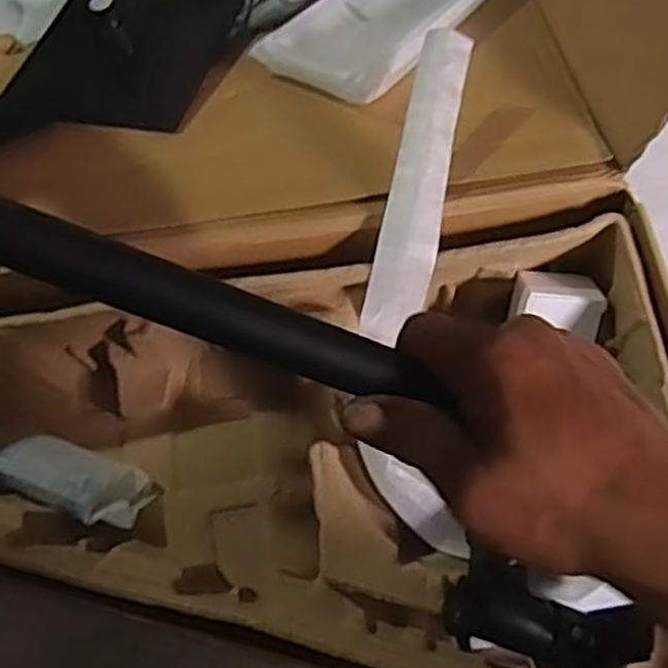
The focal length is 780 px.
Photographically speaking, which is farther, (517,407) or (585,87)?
(585,87)

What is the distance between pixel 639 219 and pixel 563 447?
422mm

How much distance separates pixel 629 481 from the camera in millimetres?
269

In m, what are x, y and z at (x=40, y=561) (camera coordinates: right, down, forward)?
(-0.214, 0.165, 0.602)

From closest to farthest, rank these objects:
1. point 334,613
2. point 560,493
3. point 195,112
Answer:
1. point 560,493
2. point 334,613
3. point 195,112

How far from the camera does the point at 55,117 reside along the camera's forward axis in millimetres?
804

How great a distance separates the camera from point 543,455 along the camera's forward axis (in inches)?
10.71

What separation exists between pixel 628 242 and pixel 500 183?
11.7cm

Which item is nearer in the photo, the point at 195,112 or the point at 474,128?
the point at 474,128

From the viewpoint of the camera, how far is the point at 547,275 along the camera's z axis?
2.277 ft

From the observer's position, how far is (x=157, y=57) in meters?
0.817

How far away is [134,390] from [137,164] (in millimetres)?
204

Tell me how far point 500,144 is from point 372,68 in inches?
5.35

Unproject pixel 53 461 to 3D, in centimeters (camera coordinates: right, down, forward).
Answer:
(-23.4, 10.6, 68.4)

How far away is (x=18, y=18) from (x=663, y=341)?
0.765 meters

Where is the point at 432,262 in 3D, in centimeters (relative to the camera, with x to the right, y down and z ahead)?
(8.2, -6.0, 63.3)

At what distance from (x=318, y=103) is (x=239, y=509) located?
15.34 inches

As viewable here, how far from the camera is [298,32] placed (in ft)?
2.481

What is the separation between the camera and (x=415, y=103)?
24.96 inches

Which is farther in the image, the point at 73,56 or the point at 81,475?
the point at 73,56

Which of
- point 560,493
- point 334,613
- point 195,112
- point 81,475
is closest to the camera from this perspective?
point 560,493

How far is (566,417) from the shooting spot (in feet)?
0.910

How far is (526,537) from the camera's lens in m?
0.273
